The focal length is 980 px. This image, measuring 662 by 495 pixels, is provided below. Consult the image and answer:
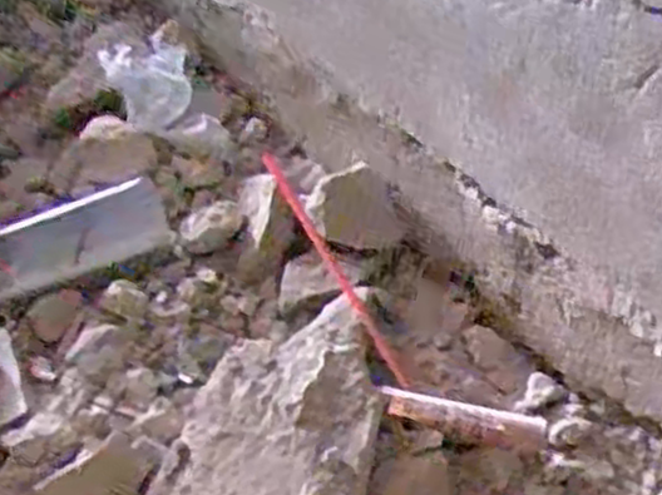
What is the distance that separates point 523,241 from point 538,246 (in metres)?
0.014

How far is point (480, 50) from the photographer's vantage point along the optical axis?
1.911 feet

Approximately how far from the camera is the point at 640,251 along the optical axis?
56.6 cm

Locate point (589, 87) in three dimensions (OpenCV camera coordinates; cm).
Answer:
(13.8, -8.5, 52.0)

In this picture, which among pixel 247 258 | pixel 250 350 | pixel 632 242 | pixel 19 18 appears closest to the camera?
pixel 632 242

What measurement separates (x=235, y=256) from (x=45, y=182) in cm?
22.0

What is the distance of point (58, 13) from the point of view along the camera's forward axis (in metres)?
0.969

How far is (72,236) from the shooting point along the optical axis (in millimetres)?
845

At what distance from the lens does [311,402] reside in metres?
0.659

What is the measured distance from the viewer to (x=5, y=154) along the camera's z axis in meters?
0.887

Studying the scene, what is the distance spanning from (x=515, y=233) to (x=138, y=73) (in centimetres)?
39.6

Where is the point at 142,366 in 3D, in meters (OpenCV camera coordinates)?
(-0.144, 0.091, 0.749)

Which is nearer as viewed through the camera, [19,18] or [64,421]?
[64,421]

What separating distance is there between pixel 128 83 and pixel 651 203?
49.8cm

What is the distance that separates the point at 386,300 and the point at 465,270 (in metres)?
0.068

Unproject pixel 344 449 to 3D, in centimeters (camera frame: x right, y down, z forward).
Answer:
(0.9, 13.4, 64.4)

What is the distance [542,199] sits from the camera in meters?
0.620

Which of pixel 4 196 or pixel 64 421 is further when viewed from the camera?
pixel 4 196

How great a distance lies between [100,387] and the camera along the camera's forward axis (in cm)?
73.9

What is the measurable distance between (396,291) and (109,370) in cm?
22.7

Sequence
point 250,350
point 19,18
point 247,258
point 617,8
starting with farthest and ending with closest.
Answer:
point 19,18
point 247,258
point 250,350
point 617,8

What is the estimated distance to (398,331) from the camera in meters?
0.740

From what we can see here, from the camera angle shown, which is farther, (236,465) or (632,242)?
(236,465)
